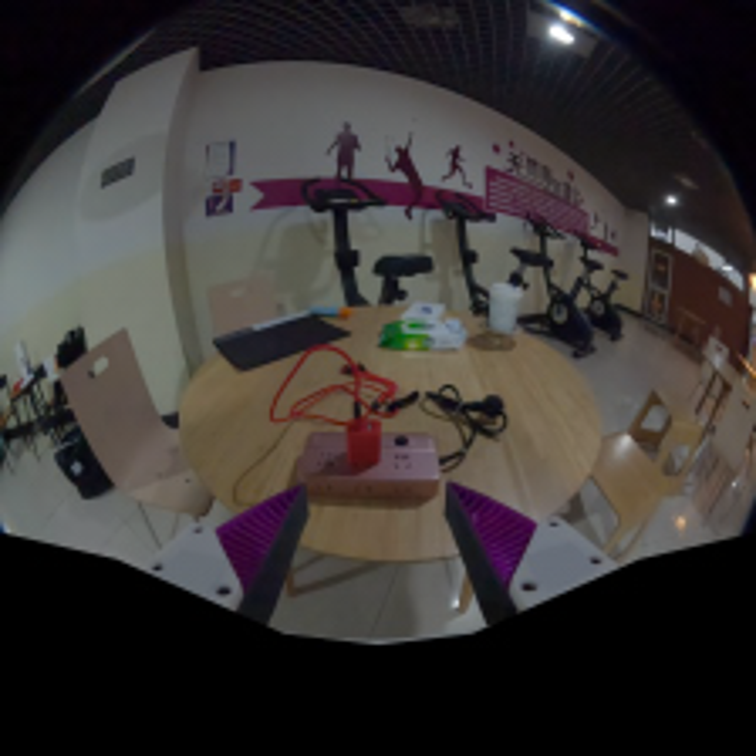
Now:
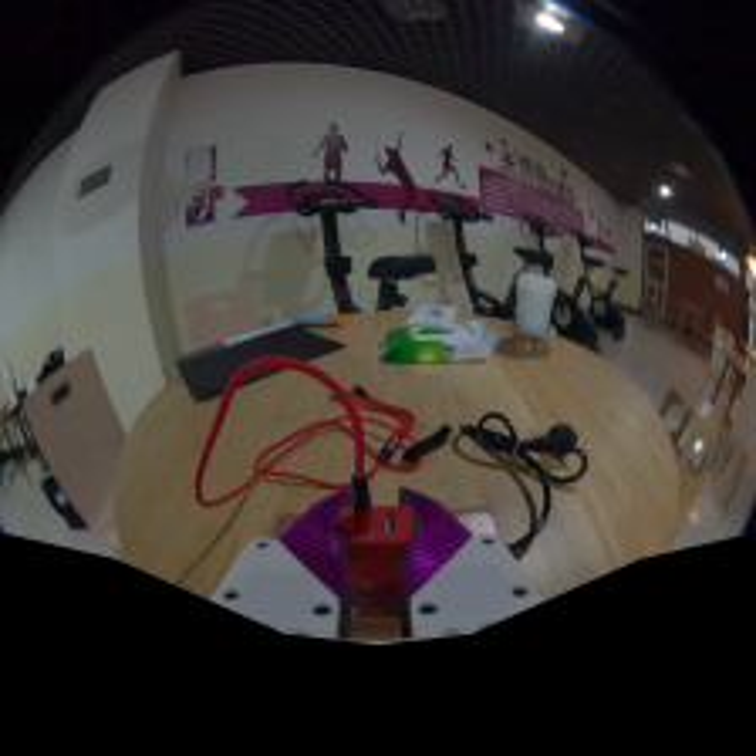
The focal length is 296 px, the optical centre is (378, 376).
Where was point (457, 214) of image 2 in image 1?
[461, 213]
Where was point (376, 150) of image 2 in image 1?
[386, 149]
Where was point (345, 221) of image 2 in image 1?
[355, 217]
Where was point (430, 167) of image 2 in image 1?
[437, 166]
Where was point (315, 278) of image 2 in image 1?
[325, 268]
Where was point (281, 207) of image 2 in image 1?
[296, 201]
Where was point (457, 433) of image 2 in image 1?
[423, 397]
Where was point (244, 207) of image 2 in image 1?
[261, 200]
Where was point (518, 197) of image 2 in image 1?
[522, 197]
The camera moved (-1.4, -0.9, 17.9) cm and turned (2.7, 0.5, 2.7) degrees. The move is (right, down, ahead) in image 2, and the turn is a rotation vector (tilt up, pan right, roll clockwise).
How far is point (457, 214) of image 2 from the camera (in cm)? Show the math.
Same point in image 1: (461, 213)
Lens distortion: too large to triangulate
Depth by eye ≈ 193.1 cm
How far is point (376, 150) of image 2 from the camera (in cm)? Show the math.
Same point in image 1: (386, 149)
Lens distortion: too large to triangulate
Depth by eye ≈ 176.1 cm
